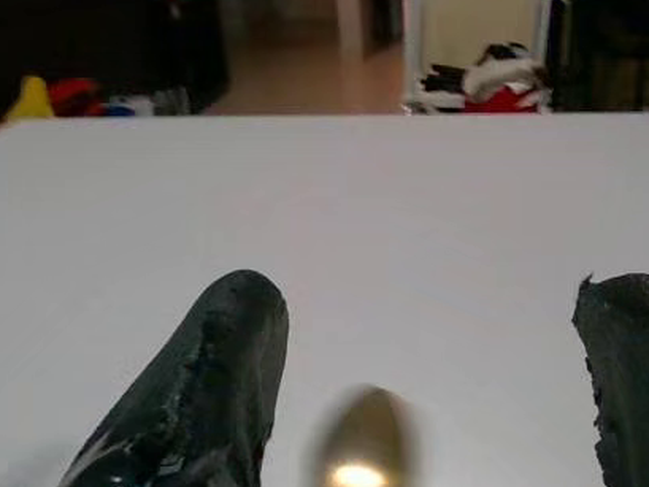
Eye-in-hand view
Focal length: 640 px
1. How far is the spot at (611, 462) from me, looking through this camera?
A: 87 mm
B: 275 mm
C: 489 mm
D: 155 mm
A: 87 mm
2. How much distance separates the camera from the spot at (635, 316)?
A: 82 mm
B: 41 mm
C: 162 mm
A: 82 mm
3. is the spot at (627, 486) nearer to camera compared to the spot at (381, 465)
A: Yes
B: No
A: Yes
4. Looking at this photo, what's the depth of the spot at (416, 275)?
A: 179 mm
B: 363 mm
B: 363 mm
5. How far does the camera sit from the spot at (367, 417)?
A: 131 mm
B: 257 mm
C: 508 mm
B: 257 mm
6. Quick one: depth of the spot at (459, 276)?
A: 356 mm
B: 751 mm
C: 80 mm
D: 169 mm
A: 356 mm
